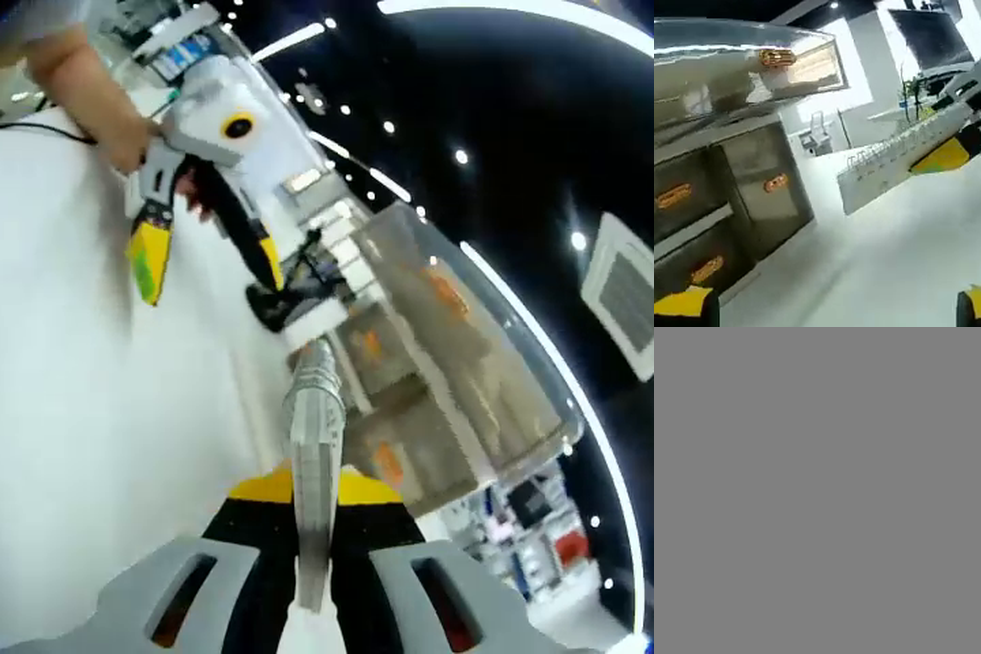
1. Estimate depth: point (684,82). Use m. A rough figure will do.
0.13 m
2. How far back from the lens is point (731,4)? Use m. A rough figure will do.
3.33 m
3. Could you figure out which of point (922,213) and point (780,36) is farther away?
point (922,213)
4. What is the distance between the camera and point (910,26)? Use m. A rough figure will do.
0.76 m
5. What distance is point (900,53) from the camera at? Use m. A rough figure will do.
4.09 m
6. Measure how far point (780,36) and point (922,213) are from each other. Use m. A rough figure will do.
0.22 m
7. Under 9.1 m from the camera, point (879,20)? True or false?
true
